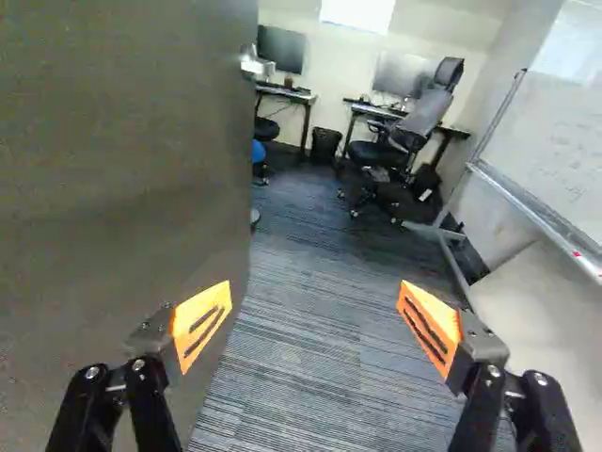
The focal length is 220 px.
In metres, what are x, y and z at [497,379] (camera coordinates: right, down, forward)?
(0.084, 0.065, 0.098)

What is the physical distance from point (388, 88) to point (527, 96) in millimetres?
1553

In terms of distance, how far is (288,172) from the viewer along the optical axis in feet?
8.670

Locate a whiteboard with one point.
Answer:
(564, 142)

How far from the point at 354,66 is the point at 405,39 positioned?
56.4 cm

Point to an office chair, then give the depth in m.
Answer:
(414, 121), 1.824 m

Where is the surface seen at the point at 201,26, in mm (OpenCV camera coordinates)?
(-175, -339, 353)

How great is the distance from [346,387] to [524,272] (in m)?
1.124

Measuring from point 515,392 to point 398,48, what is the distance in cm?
315.9

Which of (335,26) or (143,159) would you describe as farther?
(335,26)

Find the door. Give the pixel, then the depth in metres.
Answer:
(121, 188), 0.271 metres

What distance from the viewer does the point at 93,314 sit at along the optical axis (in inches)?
10.46

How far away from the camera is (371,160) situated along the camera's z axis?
5.938 feet

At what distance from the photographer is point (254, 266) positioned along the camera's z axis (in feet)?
4.609

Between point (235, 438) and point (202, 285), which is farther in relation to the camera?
point (235, 438)

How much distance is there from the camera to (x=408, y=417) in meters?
0.901

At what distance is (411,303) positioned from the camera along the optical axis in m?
0.163

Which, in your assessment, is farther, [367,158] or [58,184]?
[367,158]

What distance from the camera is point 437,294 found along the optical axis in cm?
148.5

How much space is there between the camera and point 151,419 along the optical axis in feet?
0.267
